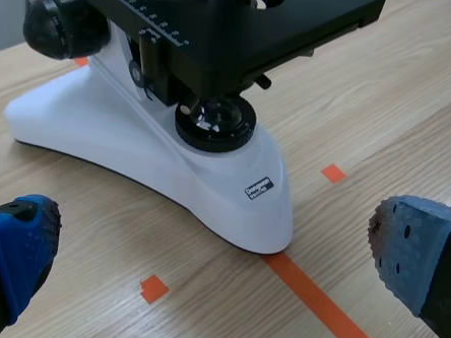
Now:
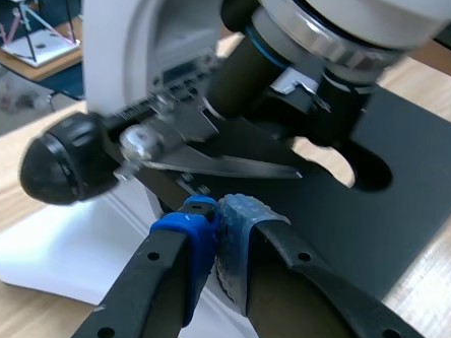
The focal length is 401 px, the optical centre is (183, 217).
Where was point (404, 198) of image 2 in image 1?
[285, 12]
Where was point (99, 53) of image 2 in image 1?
out of view
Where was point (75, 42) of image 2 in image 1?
out of view
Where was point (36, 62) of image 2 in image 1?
hidden
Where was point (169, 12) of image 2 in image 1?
out of view
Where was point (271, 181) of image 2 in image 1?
out of view
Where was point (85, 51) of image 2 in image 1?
out of view
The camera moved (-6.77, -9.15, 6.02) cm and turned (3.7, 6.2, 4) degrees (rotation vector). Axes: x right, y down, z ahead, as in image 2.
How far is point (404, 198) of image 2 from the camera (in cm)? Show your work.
In image 1: (285, 12)
Lens distortion: small
With the camera's turn undone = (285, 12) rotated by (-3.7, -6.2, -4) degrees = (225, 42)
Shift in x = 225 - 404 = -179 px
Pixels from centre = 225 - 183 = 42 px
Depth = (focal length · move right - pixels from centre · move ahead) / shift = (401 · (-6.77) - 42 · 6.02) / (-179) = (-2714.77 - 252.84) / (-179) = -2967.61 / (-179) = 16.6 cm
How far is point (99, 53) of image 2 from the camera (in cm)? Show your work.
In image 1: out of view, so can't triangulate
Depth by eye ≈ 21.7 cm
